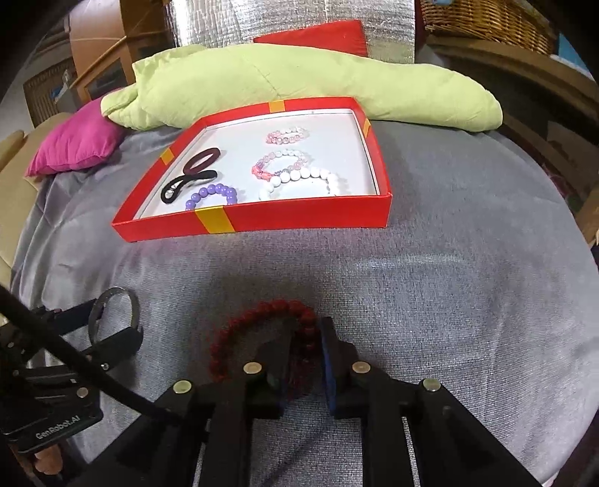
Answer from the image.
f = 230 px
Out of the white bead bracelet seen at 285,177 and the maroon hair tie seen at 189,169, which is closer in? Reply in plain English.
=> For the white bead bracelet seen at 285,177 versus the maroon hair tie seen at 189,169, closer to the camera is the white bead bracelet.
